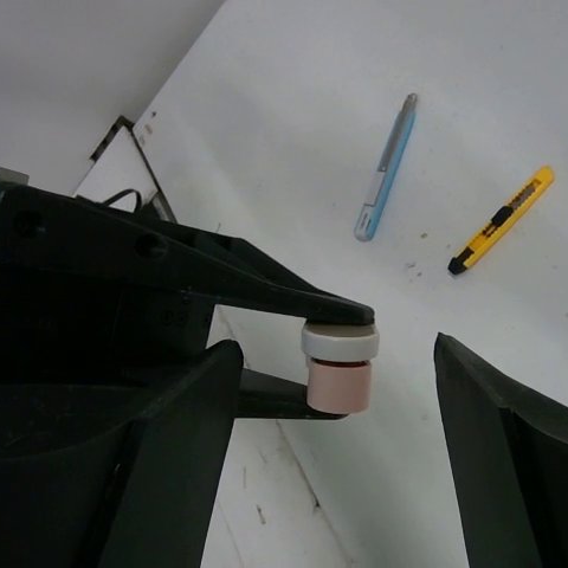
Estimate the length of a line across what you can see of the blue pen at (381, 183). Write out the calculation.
True size: about 14.5 cm
Endpoints: (360, 241), (416, 93)
Size in pixels = sqrt((416 - 360)^2 + (241 - 93)^2) = 158 px
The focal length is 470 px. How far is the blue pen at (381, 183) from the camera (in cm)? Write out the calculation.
Distance = focal length * true size / size in pixels = 470 * 14.5 / 158 = 43.1 cm
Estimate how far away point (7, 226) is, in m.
0.127
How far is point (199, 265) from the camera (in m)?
0.156
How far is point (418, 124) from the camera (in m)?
0.417
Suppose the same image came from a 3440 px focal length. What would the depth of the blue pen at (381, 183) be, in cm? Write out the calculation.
Distance = focal length * true size / size in pixels = 3440 * 14.5 / 158 = 315.7 cm
